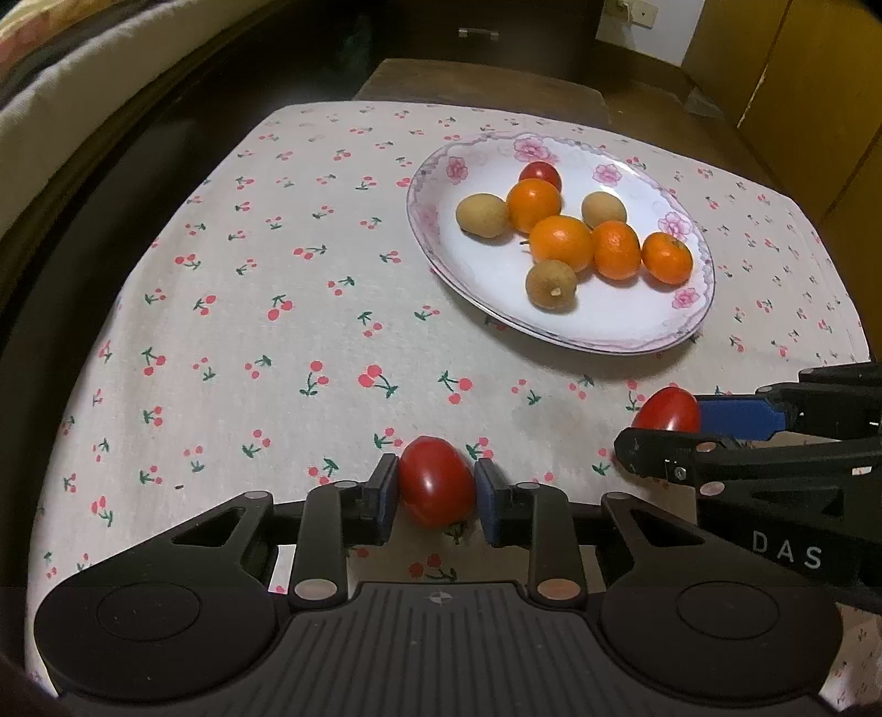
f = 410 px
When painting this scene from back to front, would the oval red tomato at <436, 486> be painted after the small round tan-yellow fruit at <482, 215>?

yes

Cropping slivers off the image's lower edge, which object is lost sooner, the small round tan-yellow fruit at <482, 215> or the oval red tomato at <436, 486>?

the oval red tomato

